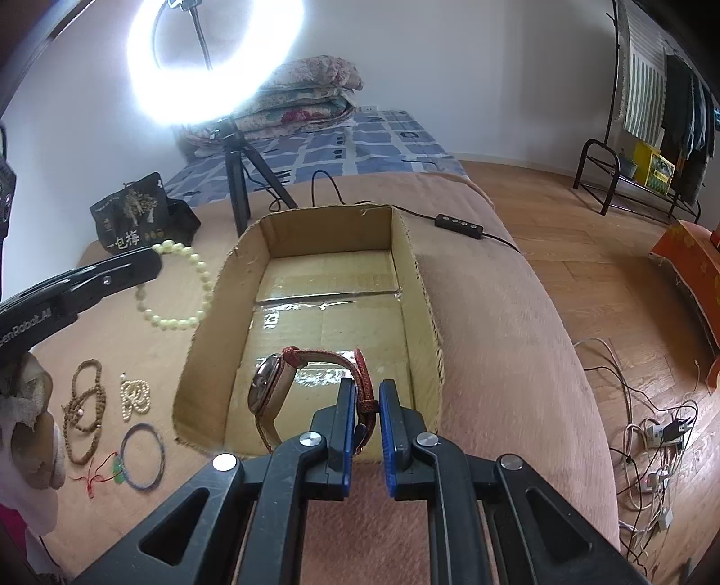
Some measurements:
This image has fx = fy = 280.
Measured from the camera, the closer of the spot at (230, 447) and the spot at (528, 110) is the spot at (230, 447).
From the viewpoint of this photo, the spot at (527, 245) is 33.8 inches away.
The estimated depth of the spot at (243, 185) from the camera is 12.5 inches.
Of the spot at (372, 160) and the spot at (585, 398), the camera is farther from the spot at (372, 160).
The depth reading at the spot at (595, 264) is 30.6 inches.
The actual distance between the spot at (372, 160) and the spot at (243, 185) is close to 15.1 inches.
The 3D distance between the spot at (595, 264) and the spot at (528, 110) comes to 42.3 inches.
